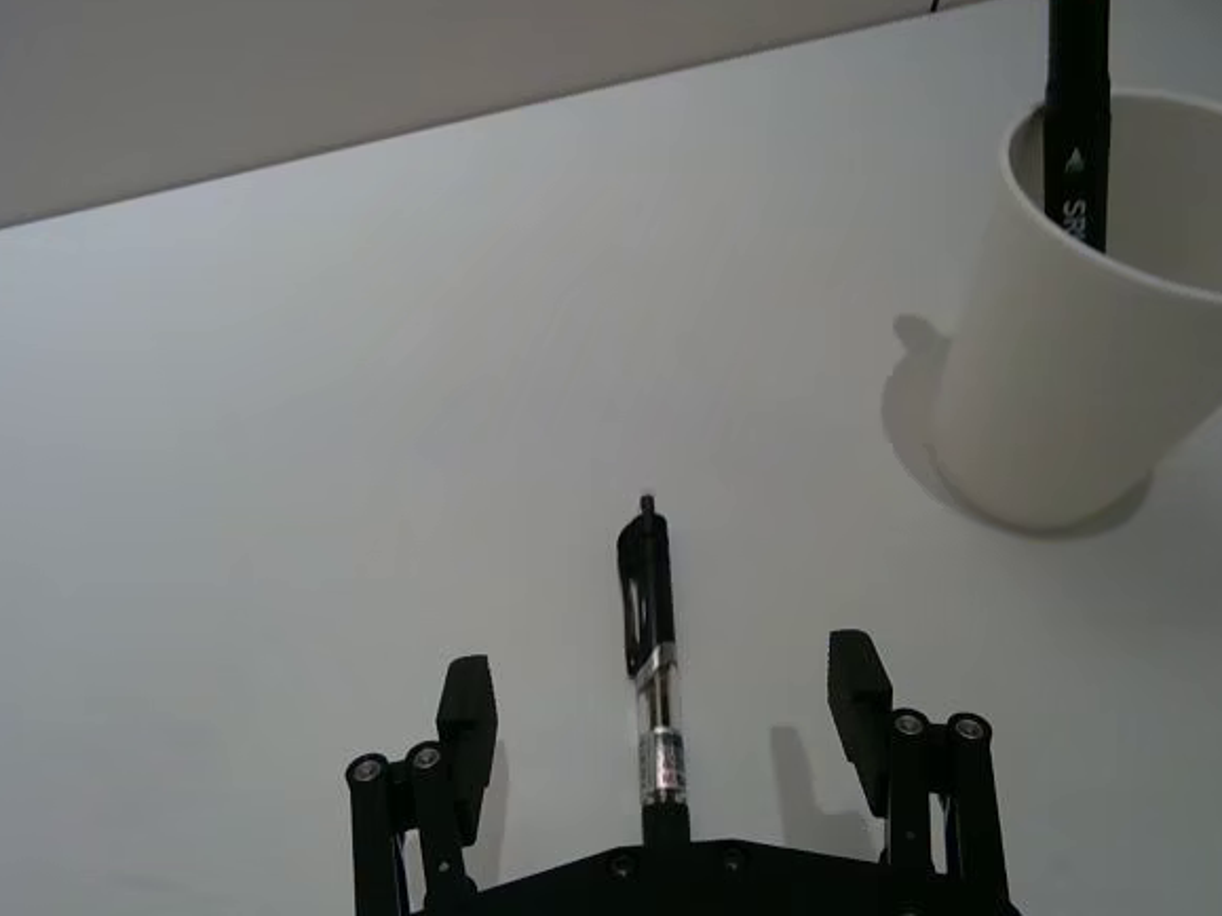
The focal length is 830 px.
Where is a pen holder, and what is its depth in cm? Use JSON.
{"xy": [1090, 357], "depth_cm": 20.3}
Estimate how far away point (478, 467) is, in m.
0.280
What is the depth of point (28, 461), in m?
0.277
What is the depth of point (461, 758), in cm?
15.8
